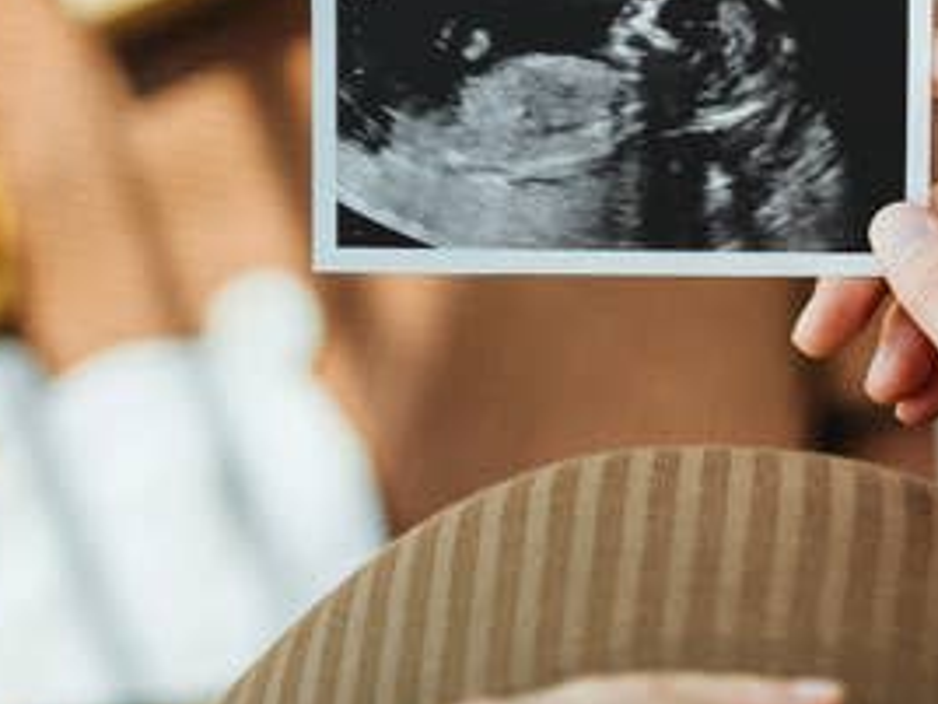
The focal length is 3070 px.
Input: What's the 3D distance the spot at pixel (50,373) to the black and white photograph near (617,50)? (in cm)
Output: Approximately 35 cm.
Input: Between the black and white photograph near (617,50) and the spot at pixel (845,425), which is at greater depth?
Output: The spot at pixel (845,425).
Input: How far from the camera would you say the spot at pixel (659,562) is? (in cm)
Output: Approximately 72 cm.
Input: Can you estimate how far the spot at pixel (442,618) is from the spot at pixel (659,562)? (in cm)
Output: Approximately 5 cm.
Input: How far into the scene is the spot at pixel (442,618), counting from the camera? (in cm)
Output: Approximately 73 cm.
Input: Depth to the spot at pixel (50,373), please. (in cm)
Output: Approximately 105 cm.
